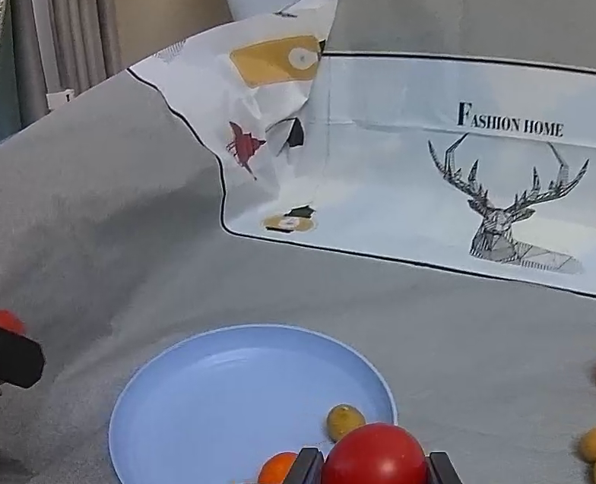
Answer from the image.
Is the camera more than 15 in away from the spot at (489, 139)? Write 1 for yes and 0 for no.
1
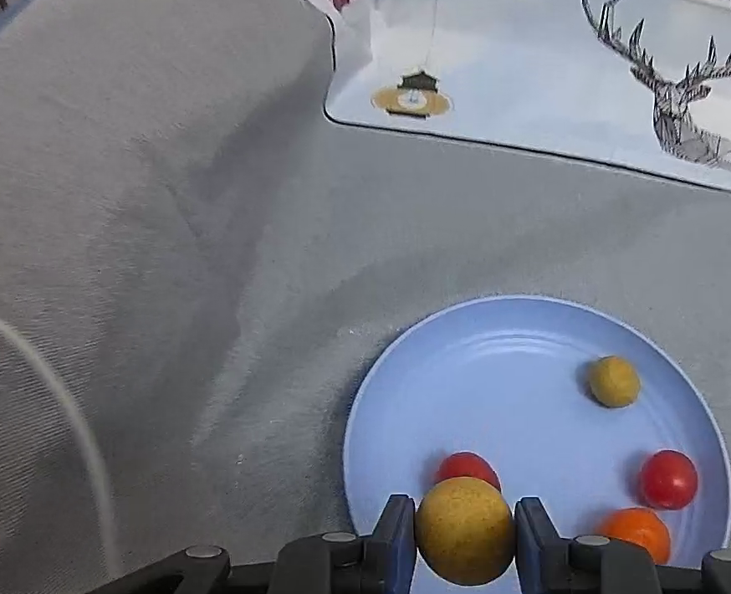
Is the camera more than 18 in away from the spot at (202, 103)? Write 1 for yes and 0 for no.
0
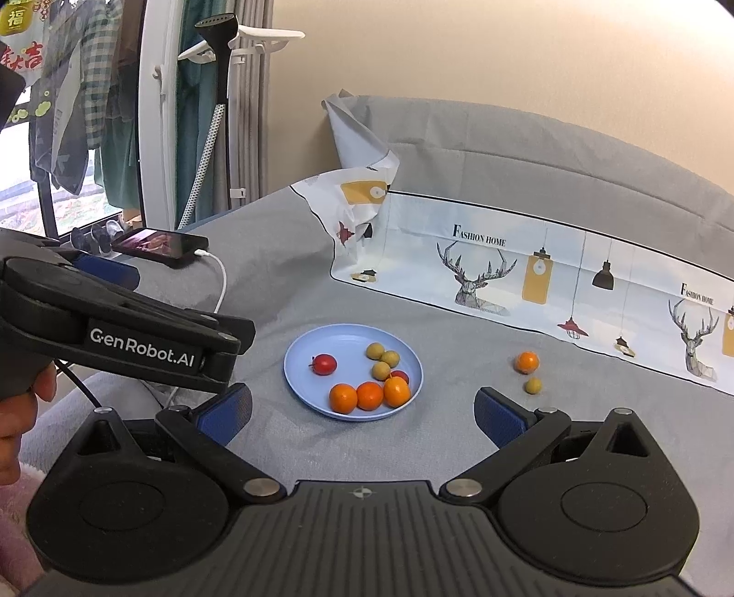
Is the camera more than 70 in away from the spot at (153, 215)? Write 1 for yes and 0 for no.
0
